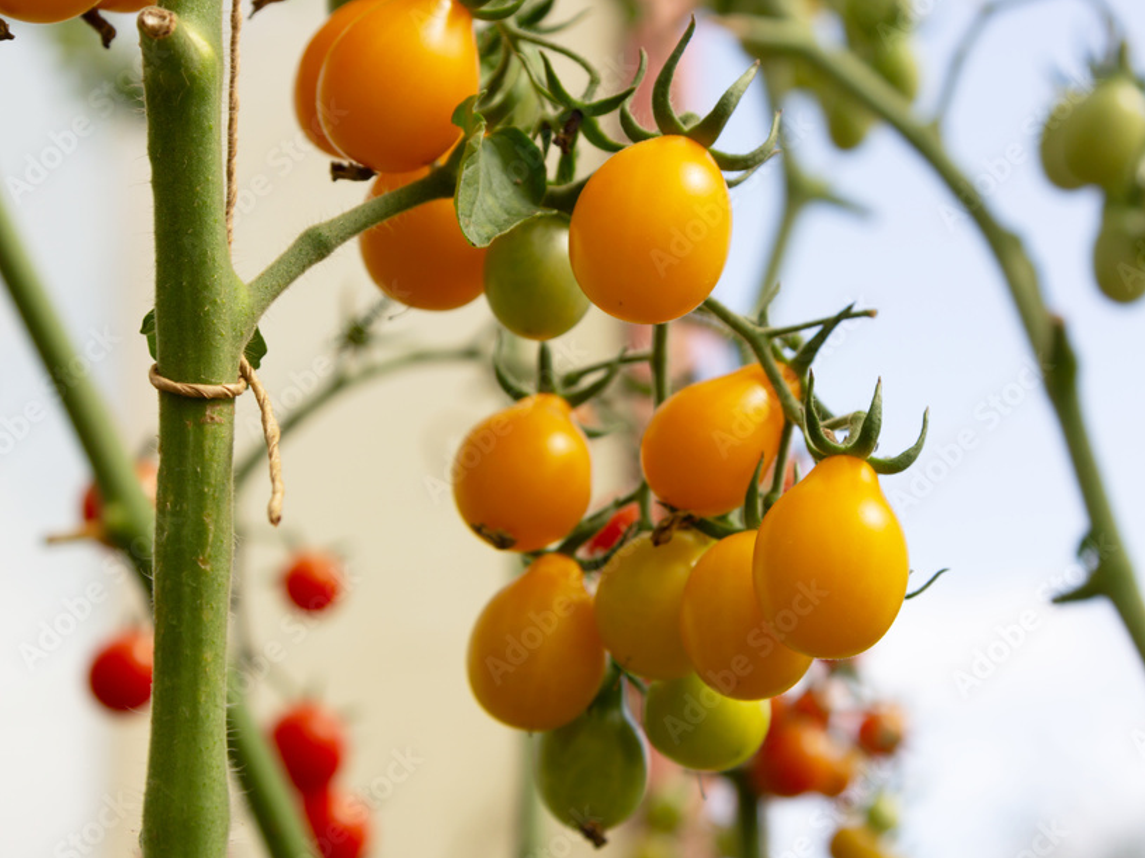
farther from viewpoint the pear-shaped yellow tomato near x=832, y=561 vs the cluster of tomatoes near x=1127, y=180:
the cluster of tomatoes
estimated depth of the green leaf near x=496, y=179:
291 millimetres
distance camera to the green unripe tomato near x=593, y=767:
342 millimetres
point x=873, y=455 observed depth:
292 millimetres
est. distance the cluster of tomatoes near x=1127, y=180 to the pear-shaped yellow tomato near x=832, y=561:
293 millimetres
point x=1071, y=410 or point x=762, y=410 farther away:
point x=1071, y=410
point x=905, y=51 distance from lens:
657 millimetres
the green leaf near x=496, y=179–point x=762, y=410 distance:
64 millimetres
